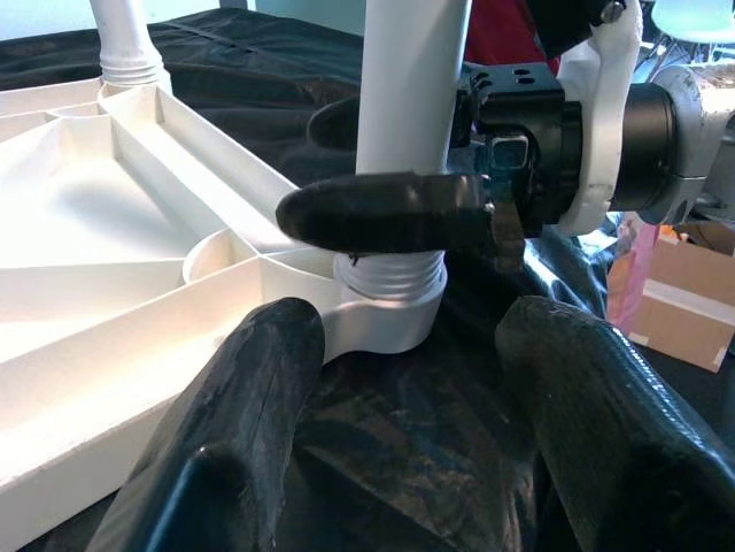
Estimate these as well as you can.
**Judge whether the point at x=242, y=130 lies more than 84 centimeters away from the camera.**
No.

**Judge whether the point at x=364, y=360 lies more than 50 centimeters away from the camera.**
No.

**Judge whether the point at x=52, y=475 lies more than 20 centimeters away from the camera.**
No.

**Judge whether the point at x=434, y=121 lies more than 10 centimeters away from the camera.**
Yes.

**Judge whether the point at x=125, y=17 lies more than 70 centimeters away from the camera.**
No.

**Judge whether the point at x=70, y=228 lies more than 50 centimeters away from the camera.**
No.

